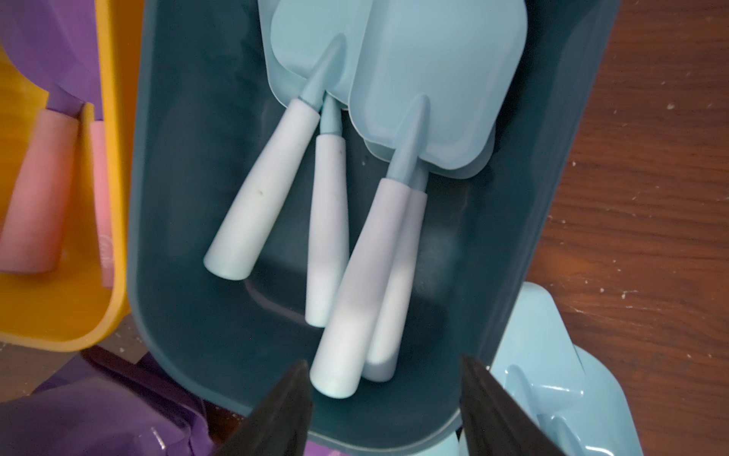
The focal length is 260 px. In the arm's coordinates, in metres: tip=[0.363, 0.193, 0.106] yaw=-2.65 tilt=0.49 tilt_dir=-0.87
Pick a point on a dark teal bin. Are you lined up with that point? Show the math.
Dark teal bin: at (226, 333)
Going straight down, the gripper lands at: (386, 327)
Error right in the image ≈ -0.096 m
Error up in the image ≈ -0.008 m
Image right, in the arm's axes = (cos(yaw), sin(yaw)) = (cos(-2.65), sin(-2.65)) = (-0.882, -0.472)
Image up, in the arm's axes = (-sin(yaw), cos(yaw)) = (0.472, -0.882)
Move = error right * image right + error up * image up = -0.096 * (-0.882, -0.472) + (-0.008) * (0.472, -0.882) = (0.081, 0.052) m
Target = tip + move = (0.363, 0.193) + (0.081, 0.052) = (0.444, 0.245) m
Length of the move = sqrt(0.081^2 + 0.052^2) = 0.096 m
Lined up (within 0.02 m)? 0.096 >= 0.02, so no
